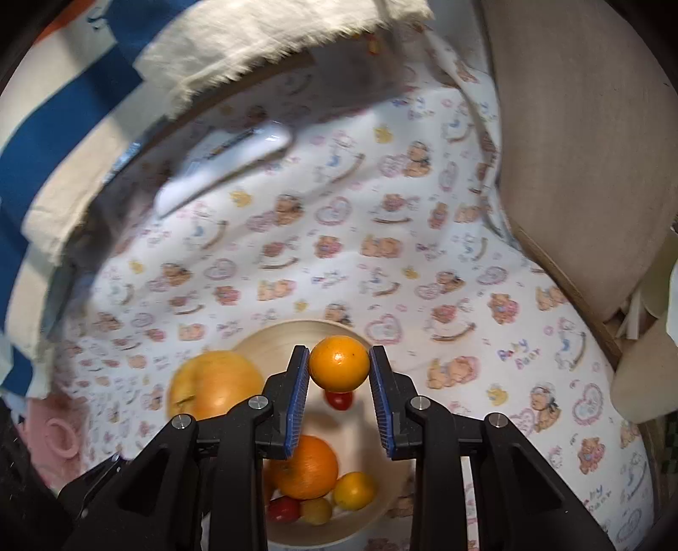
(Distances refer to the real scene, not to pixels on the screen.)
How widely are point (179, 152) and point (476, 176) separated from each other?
361 millimetres

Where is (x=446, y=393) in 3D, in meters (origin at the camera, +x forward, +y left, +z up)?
(0.183, -0.086, -0.086)

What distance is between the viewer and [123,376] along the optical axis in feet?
0.991

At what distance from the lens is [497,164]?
0.215 meters

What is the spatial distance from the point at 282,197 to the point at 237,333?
0.532 feet

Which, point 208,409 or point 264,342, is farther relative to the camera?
point 264,342

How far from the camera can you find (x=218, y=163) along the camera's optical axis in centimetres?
17.2

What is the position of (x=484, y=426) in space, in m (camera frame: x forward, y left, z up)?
(0.064, -0.046, -0.044)

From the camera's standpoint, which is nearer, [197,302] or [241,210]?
[241,210]

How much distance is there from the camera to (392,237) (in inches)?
11.24

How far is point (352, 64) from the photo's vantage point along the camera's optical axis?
6.50 inches

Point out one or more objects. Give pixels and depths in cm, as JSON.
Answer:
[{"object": "small orange", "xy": [339, 363], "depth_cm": 10.5}]

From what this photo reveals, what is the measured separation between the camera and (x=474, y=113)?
0.190m

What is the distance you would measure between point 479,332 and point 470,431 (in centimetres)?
15.9

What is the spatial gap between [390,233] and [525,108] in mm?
203

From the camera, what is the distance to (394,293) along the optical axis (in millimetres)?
262

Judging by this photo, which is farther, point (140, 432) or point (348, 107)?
point (140, 432)

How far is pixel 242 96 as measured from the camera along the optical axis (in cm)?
23.6
